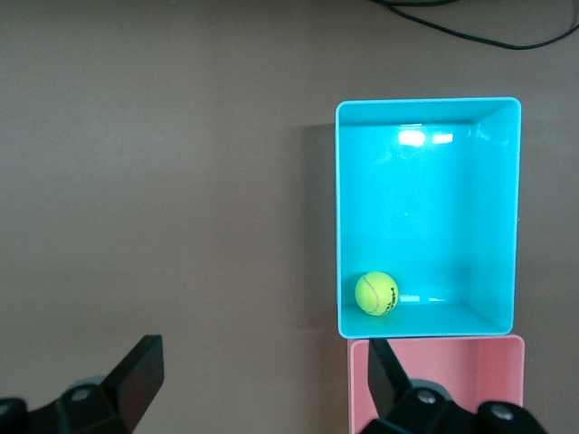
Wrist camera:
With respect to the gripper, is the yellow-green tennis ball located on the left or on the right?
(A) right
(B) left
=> (A)
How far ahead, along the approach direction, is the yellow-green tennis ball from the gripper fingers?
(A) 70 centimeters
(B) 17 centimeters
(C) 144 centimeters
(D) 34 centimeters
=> (D)
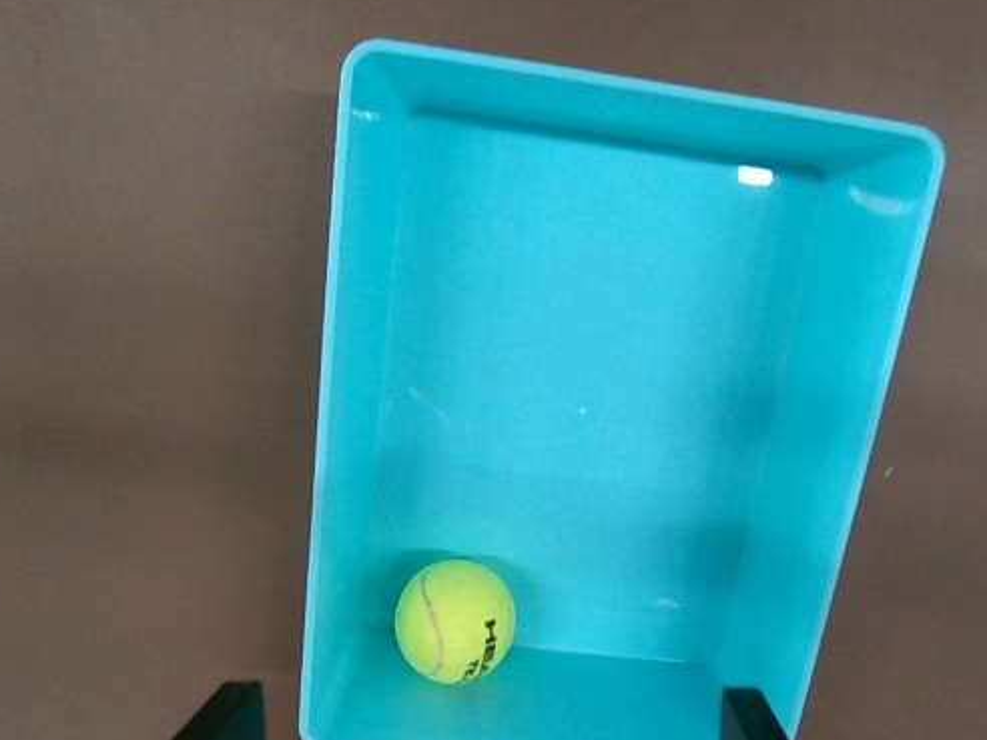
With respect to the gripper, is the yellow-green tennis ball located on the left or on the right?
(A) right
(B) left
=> (B)
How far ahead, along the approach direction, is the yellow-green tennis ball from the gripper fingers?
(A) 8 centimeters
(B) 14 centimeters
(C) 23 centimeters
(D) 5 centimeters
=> (C)
